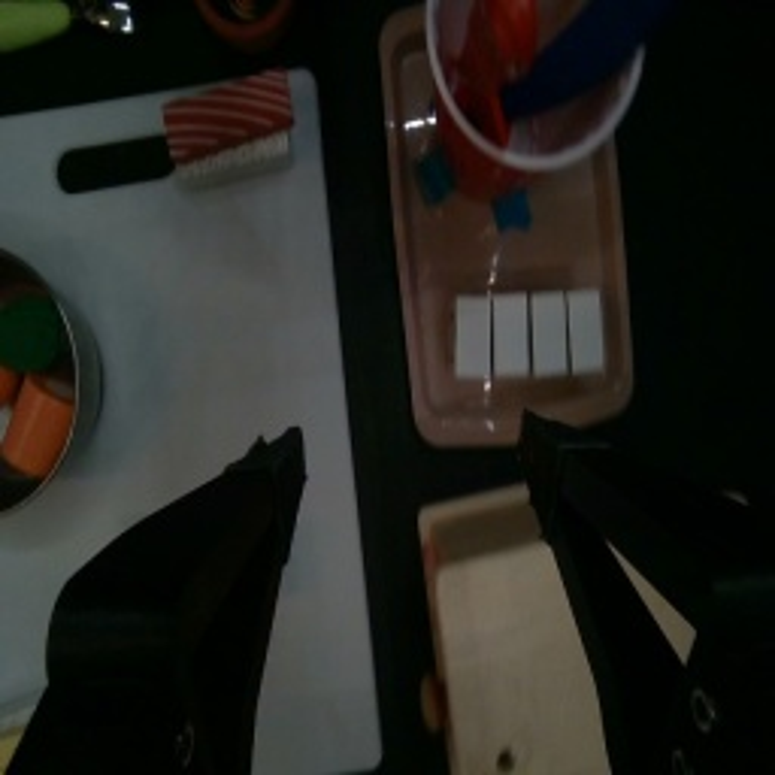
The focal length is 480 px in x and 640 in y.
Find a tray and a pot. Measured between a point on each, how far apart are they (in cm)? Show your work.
Tray: pixel (501, 410), depth ≈ 34.1 cm
Pot: pixel (25, 364), depth ≈ 29.5 cm
Gap across the image ≈ 30.9 cm
Depth gap = 34.1 - 29.5 = 4.6 cm
Total distance = √(gap across the image² + depth gap²) = √(30.9² + 4.6²) = 31.2 cm
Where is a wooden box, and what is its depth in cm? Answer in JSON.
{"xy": [540, 652], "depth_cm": 22.9}
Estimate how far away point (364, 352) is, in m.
0.342
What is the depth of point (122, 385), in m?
0.338
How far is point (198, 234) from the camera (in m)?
0.342
